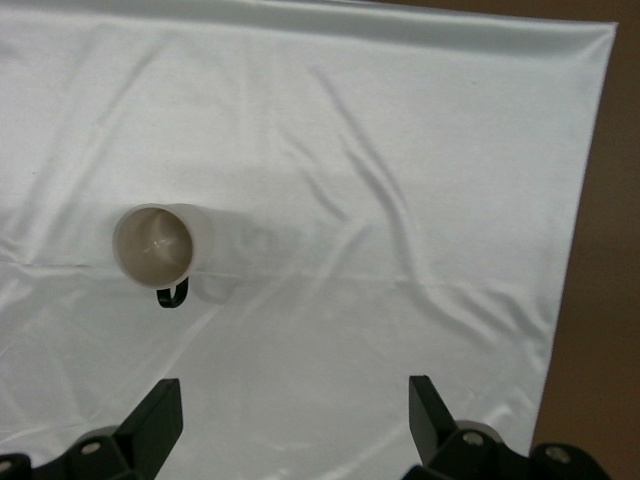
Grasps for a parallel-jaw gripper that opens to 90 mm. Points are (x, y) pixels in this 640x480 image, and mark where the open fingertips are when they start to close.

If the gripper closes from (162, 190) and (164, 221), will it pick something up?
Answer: Yes

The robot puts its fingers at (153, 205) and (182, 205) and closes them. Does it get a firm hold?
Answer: No

